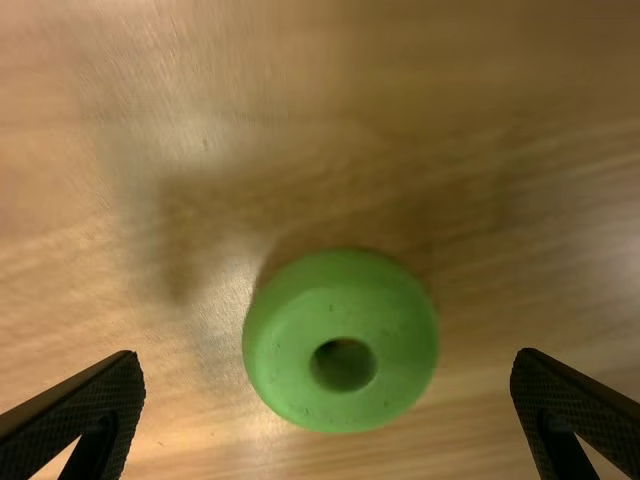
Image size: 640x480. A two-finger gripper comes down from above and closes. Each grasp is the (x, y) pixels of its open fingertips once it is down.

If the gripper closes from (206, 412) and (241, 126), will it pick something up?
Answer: No

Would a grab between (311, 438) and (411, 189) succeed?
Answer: Yes

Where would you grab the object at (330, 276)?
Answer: [[212, 345], [466, 310]]

